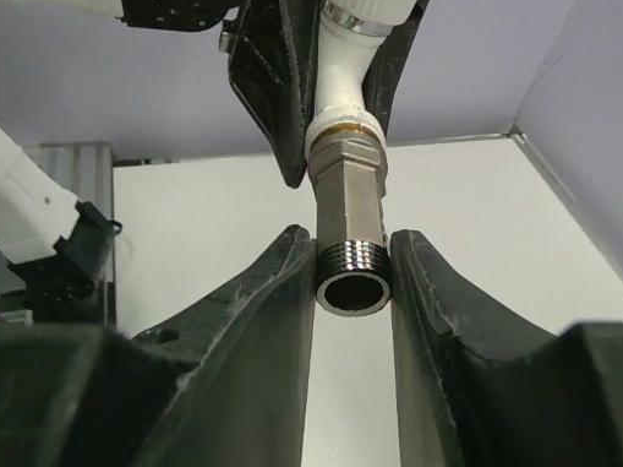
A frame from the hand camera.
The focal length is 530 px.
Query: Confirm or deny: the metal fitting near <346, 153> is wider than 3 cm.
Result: No.
